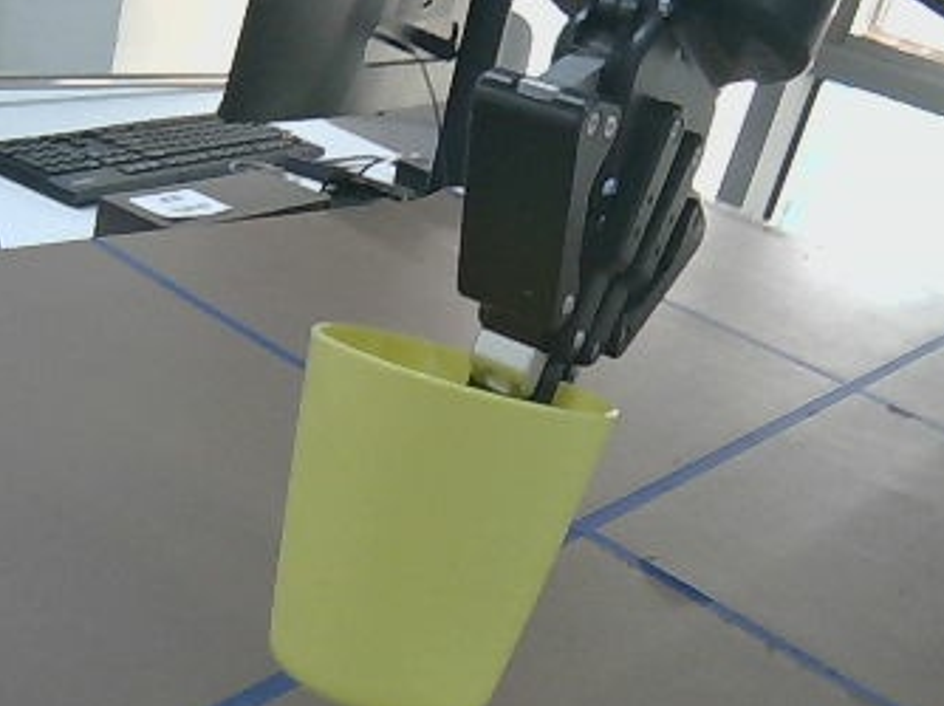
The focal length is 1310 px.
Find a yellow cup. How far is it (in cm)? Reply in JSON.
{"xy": [436, 489], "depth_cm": 31.7}
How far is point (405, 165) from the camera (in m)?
1.076
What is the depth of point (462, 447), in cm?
31.2
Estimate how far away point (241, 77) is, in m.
1.034
